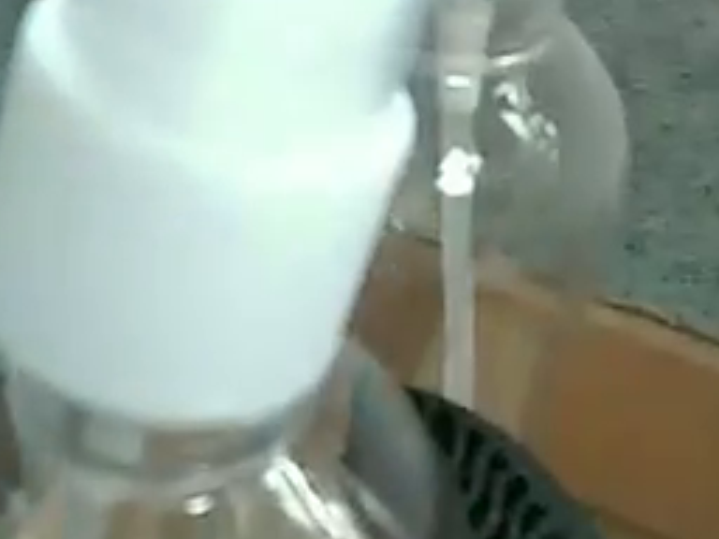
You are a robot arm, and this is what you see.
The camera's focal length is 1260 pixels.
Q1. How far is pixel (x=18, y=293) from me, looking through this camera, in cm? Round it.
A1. Pixel (x=18, y=293) has a depth from the camera of 7 centimetres.

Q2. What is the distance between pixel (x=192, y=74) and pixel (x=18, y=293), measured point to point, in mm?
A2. The vector from pixel (x=192, y=74) to pixel (x=18, y=293) has a length of 17 millimetres.

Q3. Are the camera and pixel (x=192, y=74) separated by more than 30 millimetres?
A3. Yes

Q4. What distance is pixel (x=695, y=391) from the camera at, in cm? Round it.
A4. Pixel (x=695, y=391) sits 18 centimetres from the camera.

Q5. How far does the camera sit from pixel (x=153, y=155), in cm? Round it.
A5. The camera is separated from pixel (x=153, y=155) by 6 centimetres.

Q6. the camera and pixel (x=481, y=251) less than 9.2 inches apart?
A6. Yes

